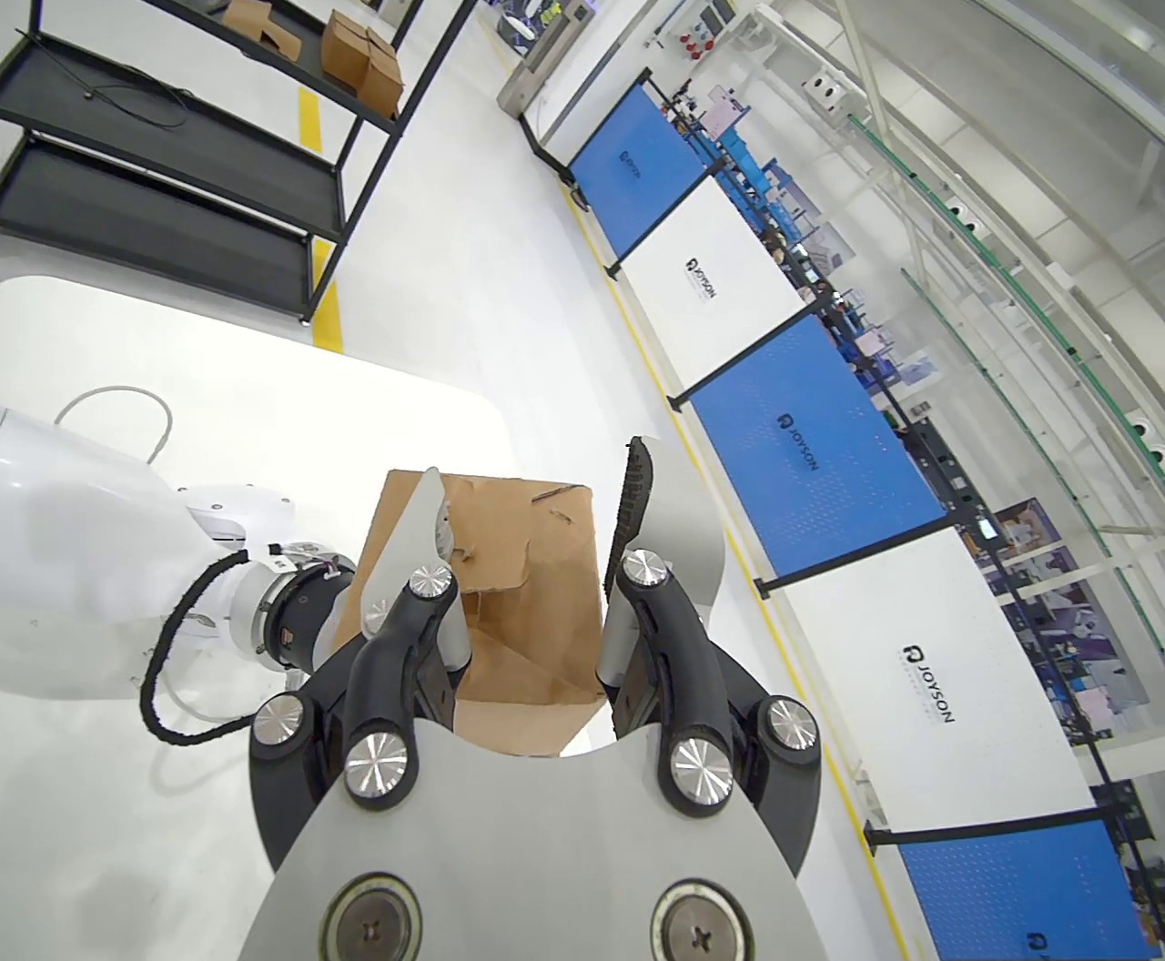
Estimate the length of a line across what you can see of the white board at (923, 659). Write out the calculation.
Physical span ≈ 135.7 cm
Edges: (876, 555), (996, 821)
Apparent span = √((996 − 876)² + (821 − 555)²) = 292 px
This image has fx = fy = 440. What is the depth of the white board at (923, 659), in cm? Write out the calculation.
Depth = focal length × physical span ÷ apparent span = 440 × 135.7 ÷ 292 = 204.5 cm
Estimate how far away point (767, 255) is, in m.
2.689
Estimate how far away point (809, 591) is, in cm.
243.5
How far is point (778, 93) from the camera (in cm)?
420.5
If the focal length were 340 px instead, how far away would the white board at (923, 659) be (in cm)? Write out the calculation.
Depth = focal length × physical span ÷ apparent span = 340 × 135.7 ÷ 292 = 158.0 cm
